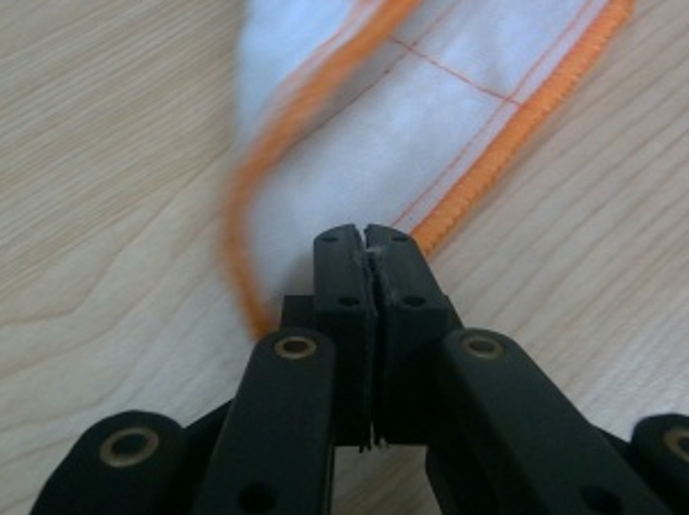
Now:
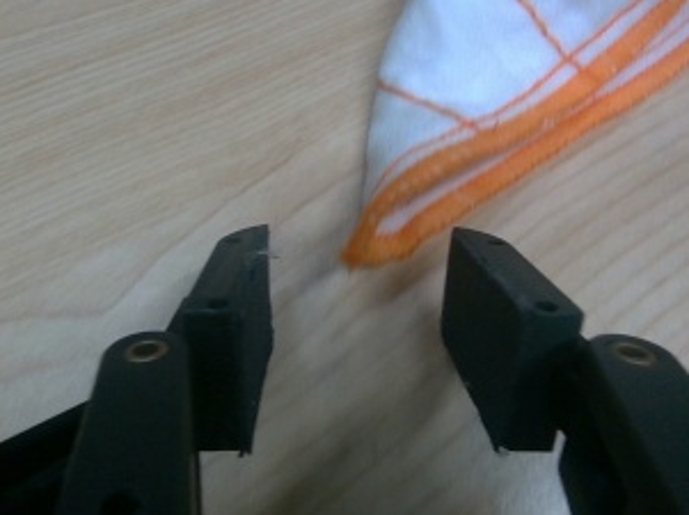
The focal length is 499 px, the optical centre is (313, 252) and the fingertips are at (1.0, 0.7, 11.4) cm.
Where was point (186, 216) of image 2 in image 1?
[140, 212]
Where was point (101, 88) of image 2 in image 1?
[56, 106]
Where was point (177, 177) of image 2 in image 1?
[129, 178]
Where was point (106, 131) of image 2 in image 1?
[63, 146]
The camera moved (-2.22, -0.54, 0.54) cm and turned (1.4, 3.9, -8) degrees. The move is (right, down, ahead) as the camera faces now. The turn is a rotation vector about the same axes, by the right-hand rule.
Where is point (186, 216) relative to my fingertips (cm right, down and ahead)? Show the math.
Match in image 1: (140, 212)
Lens distortion: small
Without the rotation = (140, 212) rotated by (-1.4, -3.9, 8) degrees = (108, 197)
Parallax in x = 108 - 186 = -78 px
Pixels from centre = 108 - 313 = -205 px
Depth = (focal length · move right - pixels from centre · move ahead) / parallax = (499 · (-2.22) - (-205) · 0.54) / (-78) = (-1107.78 - (-110.7)) / (-78) = -997.08 / (-78) = 12.8 cm
Right of the camera = (x - centre x) · depth / focal length = (186 - 313) · 12.8 / 499 = -3.3 cm
Down from the camera = (y - centre y) · depth / focal length = (216 - 252) · 12.8 / 499 = -0.9 cm
Offset = (right, down, depth) - fingertips = (-3.3, -0.9, 12.8) - (1.0, 0.7, 11.4) = (-4.3, -1.6, 1.4) cm
If I closed now, would that point be between the fingertips? no
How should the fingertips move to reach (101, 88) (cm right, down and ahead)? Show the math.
Match in image 1: (56, 106)
Lens distortion: small
Without the rotation = (56, 106) rotated by (-1.4, -3.9, 8) degrees = (37, 76)
Parallax in x = 37 - 101 = -64 px
Pixels from centre = 37 - 313 = -276 px
Depth = (focal length · move right - pixels from centre · move ahead) / parallax = (499 · (-2.22) - (-276) · 0.54) / (-64) = (-1107.78 - (-149.04)) / (-64) = -958.74 / (-64) = 15.0 cm
Right of the camera = (x - centre x) · depth / focal length = (101 - 313) · 15.0 / 499 = -6.4 cm
Down from the camera = (y - centre y) · depth / focal length = (88 - 252) · 15.0 / 499 = -4.9 cm
Offset = (right, down, depth) - fingertips = (-6.4, -4.9, 15.0) - (1.0, 0.7, 11.4) = (-7.4, -5.6, 3.6) cm
If I closed now, would that point be between the fingertips? no
